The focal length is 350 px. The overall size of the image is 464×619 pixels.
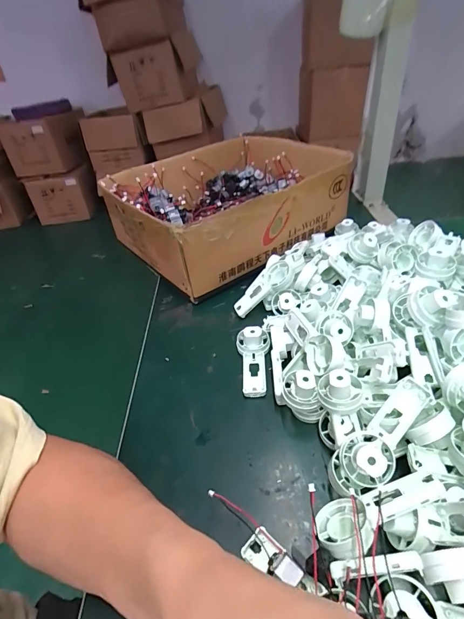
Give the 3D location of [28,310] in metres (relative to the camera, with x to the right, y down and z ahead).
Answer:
(-1.207, 0.005, 2.065)

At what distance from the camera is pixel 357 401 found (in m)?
0.299

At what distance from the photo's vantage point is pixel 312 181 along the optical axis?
536mm

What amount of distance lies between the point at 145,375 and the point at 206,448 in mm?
125

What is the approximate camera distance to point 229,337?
0.446 m

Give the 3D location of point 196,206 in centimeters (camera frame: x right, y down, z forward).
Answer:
(-7.6, -21.9, 74.0)

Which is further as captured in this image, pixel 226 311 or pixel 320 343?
pixel 226 311

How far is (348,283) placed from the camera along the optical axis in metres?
0.406

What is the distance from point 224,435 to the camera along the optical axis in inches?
13.48

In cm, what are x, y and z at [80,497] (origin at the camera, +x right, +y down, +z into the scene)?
(-10.0, 12.4, 23.0)

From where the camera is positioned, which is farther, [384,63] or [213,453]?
[384,63]

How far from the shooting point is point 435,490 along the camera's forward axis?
9.42 inches

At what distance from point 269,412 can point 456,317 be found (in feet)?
0.624

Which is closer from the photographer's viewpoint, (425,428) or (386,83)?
(425,428)

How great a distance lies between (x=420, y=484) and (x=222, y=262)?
0.348 metres

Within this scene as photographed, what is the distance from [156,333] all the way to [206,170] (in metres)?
0.443

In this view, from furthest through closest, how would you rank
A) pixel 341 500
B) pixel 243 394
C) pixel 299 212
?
pixel 299 212
pixel 243 394
pixel 341 500

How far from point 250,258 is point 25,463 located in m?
0.378

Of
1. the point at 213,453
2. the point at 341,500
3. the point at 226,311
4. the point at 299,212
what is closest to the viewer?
the point at 341,500

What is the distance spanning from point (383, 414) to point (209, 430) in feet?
0.537

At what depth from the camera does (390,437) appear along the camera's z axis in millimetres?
282

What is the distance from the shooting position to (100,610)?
0.748 ft

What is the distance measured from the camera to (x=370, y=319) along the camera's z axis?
0.354 meters
